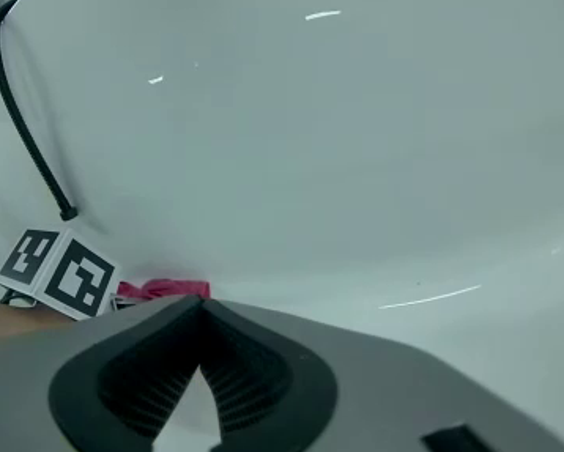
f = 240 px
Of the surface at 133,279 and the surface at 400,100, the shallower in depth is the surface at 400,100.
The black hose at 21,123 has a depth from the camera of 14.9 cm.
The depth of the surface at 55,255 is 13.9 cm.
